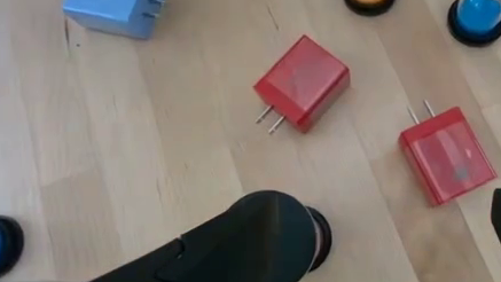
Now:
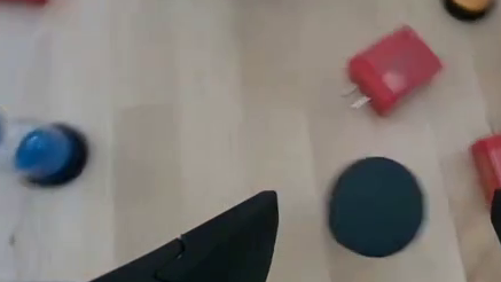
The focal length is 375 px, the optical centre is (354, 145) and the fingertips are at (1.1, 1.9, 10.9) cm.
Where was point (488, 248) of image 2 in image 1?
[433, 241]
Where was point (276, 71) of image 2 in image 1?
[192, 113]
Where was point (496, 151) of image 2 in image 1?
[419, 142]
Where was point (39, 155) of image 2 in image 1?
out of view
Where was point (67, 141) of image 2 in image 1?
out of view
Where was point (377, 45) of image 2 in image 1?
[277, 65]
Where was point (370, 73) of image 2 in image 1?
[277, 95]
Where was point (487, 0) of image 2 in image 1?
out of view
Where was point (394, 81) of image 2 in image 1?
[303, 97]
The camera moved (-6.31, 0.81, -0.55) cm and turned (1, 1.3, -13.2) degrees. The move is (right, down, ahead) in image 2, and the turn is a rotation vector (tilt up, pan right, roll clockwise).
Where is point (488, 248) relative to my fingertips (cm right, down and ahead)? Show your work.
In image 1: (433, 241)
Lens distortion: small
Corrected for the turn = (433, 241) rotated by (-1, -1.3, 13.2) degrees = (400, 262)
Parallax in x = 400 - 488 = -88 px
Pixels from centre = 400 - 354 = 46 px
Depth = (focal length * move right - pixels from centre * move ahead) / parallax = (375 * (-6.31) - 46 * (-0.55)) / (-88) = (-2366.25 - (-25.3)) / (-88) = -2340.95 / (-88) = 26.6 cm
Right of the camera = (x - centre x) * depth / focal length = (488 - 354) * 26.6 / 375 = 9.5 cm
Down from the camera = (y - centre y) * depth / focal length = (248 - 145) * 26.6 / 375 = 7.3 cm
From the fingertips = (right, down, depth) - fingertips = (9.5, 7.3, 26.6) - (1.1, 1.9, 10.9) = (8.4, 5.4, 15.7) cm
Between the fingers? no
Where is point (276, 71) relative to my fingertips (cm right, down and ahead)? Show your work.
In image 1: (192, 113)
Lens distortion: small
Corrected for the turn = (192, 113) rotated by (-1, -1.3, 13.2) degrees = (193, 82)
Parallax in x = 193 - 276 = -83 px
Pixels from centre = 193 - 354 = -161 px
Depth = (focal length * move right - pixels from centre * move ahead) / parallax = (375 * (-6.31) - (-161) * (-0.55)) / (-83) = (-2366.25 - 88.55) / (-83) = -2454.8 / (-83) = 29.6 cm
Right of the camera = (x - centre x) * depth / focal length = (276 - 354) * 29.6 / 375 = -6.2 cm
Down from the camera = (y - centre y) * depth / focal length = (71 - 145) * 29.6 / 375 = -5.8 cm
From the fingertips = (right, down, depth) - fingertips = (-6.2, -5.8, 29.6) - (1.1, 1.9, 10.9) = (-7.3, -7.7, 18.7) cm
Between the fingers? no
